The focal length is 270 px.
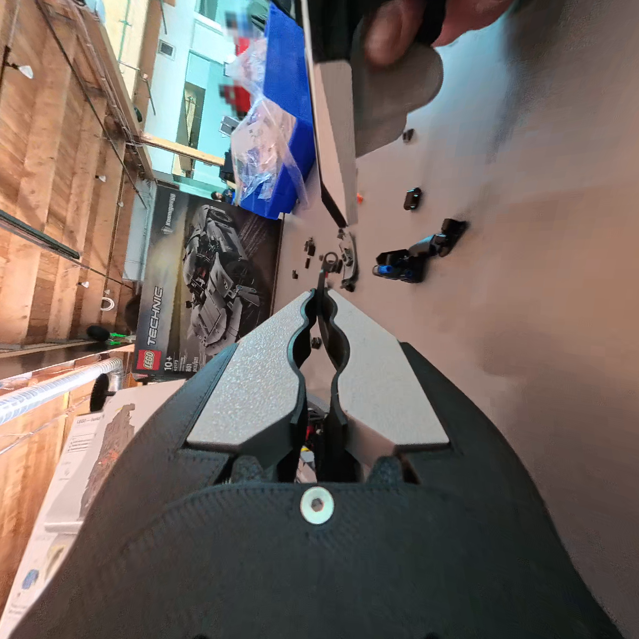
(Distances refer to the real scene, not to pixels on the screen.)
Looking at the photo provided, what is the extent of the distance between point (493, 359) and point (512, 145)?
0.363ft

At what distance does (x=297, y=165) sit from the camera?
415 mm

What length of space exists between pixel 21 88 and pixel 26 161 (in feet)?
2.726

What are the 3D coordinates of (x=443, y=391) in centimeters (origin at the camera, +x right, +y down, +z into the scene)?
(3.6, 2.1, 7.7)

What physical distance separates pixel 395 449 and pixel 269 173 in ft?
1.821

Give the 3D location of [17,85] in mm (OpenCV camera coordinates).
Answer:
(-3677, -2851, 3264)

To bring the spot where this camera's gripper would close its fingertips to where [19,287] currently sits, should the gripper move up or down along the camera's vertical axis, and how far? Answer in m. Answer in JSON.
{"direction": "up", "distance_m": 0.400}

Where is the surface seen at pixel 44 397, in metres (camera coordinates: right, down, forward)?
(-3.284, 0.928, 3.200)

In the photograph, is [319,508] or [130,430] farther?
[130,430]

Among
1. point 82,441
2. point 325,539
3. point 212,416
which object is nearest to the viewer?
point 325,539

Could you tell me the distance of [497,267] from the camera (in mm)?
138

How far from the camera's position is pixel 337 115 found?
0.381ft

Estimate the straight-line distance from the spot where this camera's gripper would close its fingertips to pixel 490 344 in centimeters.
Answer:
9.2

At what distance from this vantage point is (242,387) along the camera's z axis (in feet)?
0.255

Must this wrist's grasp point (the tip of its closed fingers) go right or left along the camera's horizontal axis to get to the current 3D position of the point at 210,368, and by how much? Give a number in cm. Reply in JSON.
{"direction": "left", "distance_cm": 3.5}

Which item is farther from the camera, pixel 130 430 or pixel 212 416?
pixel 130 430

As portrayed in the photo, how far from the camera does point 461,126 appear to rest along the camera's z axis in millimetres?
171

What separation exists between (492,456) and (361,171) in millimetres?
299

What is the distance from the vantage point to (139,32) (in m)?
4.770

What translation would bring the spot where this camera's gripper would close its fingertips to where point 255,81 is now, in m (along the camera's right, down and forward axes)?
(-0.090, -0.319, 0.225)

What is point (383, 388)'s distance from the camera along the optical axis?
3.05 inches

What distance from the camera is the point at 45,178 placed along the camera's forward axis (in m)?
3.638

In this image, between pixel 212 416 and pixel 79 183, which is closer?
pixel 212 416

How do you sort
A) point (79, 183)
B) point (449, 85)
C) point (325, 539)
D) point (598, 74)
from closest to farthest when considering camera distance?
point (325, 539) → point (598, 74) → point (449, 85) → point (79, 183)

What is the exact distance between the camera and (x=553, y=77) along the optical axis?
0.125 metres

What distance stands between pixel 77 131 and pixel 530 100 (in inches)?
274.85

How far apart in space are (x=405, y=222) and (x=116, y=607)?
0.755 feet
